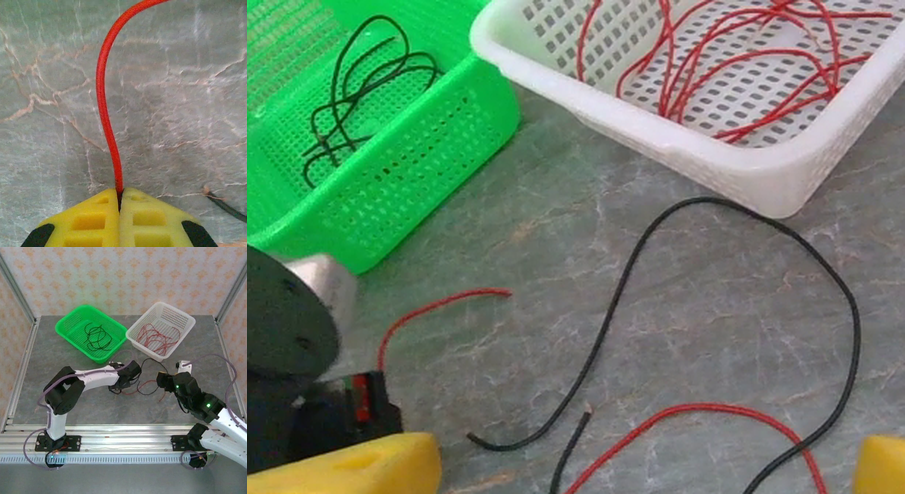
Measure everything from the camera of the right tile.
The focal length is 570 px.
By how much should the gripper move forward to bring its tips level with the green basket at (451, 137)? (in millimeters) Approx. 335 mm.
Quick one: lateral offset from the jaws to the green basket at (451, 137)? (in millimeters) Around 141 mm left.
